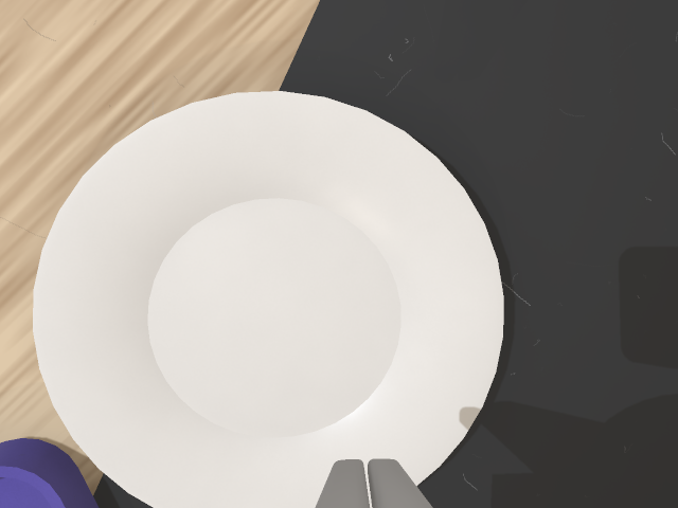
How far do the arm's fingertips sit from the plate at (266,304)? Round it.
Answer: about 4 inches
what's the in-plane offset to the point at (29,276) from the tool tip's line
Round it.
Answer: left 5 inches, up 1 inch
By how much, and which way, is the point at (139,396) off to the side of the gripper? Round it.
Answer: left 3 inches
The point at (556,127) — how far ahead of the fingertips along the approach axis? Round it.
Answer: about 4 inches
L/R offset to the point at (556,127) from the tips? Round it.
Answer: right 3 inches
